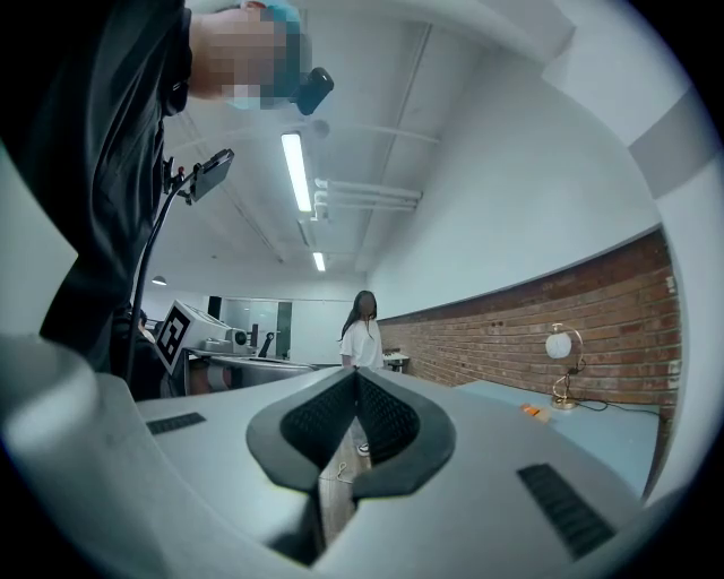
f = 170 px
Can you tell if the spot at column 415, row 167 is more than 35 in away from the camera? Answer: yes
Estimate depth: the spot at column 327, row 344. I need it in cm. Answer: 485.8 cm
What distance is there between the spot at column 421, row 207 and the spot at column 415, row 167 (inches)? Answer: 21.5 in
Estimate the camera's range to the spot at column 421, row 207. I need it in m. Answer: 2.083 m
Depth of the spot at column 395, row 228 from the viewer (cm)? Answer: 314.2 cm
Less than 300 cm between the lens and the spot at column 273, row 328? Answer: no
